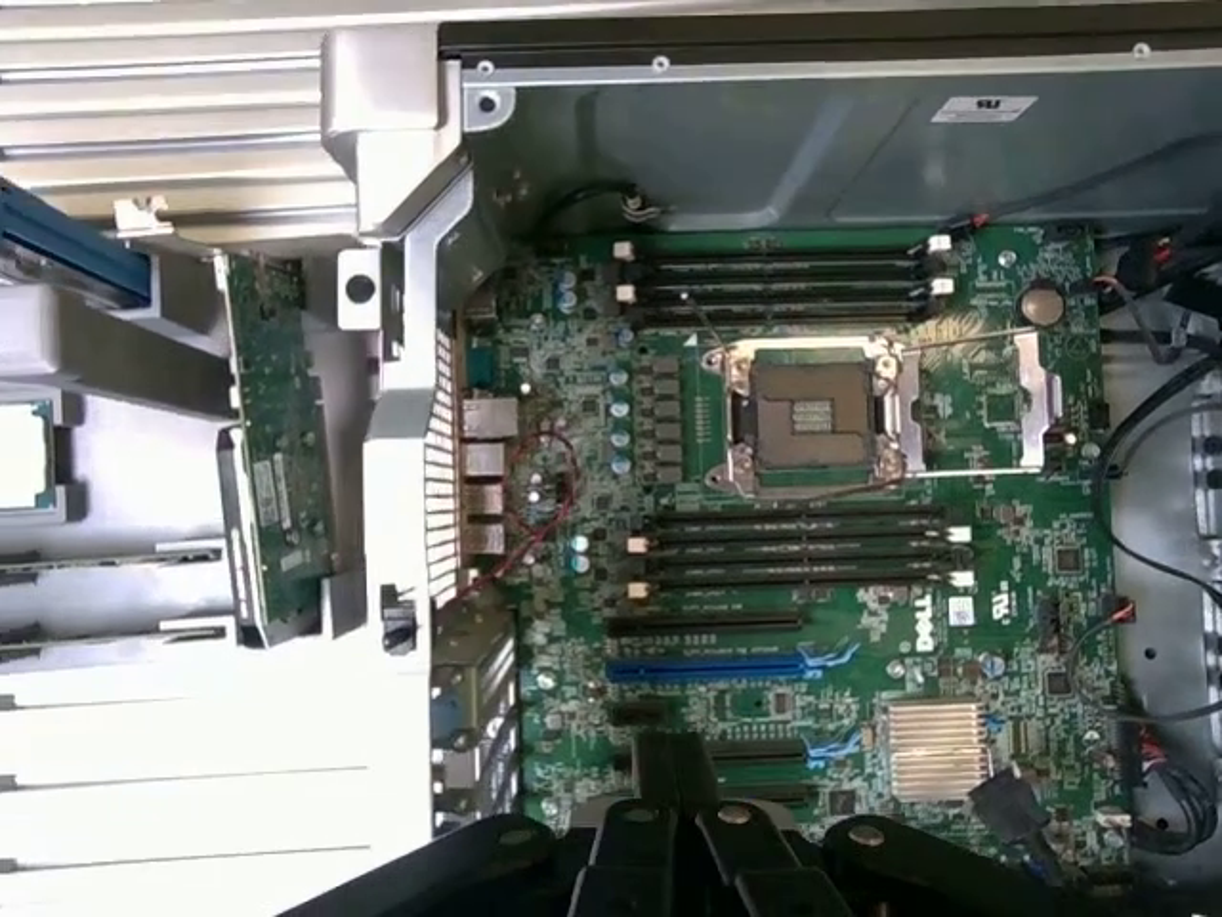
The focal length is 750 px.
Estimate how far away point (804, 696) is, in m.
0.356
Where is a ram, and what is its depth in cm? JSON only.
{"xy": [783, 270], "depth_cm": 36.0}
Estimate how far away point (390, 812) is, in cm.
20.3
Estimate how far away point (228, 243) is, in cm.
38.3
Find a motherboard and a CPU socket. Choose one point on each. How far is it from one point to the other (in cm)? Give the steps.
Motherboard: pixel (993, 409), depth ≈ 36.1 cm
CPU socket: pixel (806, 409), depth ≈ 36.1 cm
Difference in the image plane ≈ 9.1 cm
Depth difference = 36.1 − 36.1 = 0.0 cm
Distance = √(difference in the image plane² + depth difference²) = √(9.1² + 0.0²) = 9.1 cm
